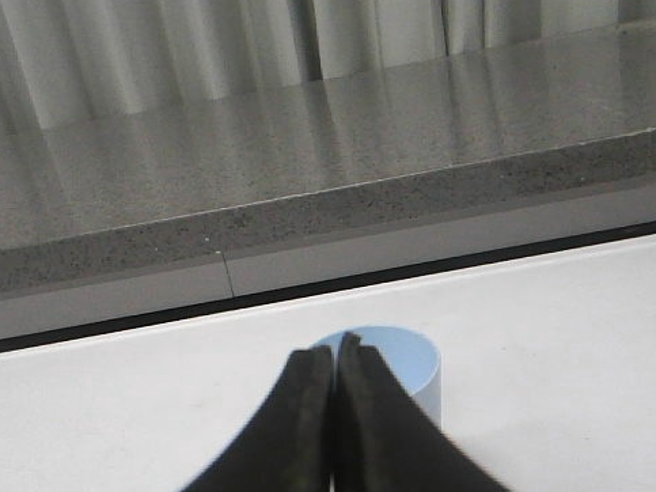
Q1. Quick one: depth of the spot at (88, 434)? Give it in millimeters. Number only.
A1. 469

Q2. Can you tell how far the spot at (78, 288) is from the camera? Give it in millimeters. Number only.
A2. 592

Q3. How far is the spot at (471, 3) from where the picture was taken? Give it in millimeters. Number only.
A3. 1102

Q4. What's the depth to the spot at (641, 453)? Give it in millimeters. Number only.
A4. 360

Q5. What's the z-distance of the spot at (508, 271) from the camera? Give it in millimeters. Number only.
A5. 575

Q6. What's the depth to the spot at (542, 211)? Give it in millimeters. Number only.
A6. 584

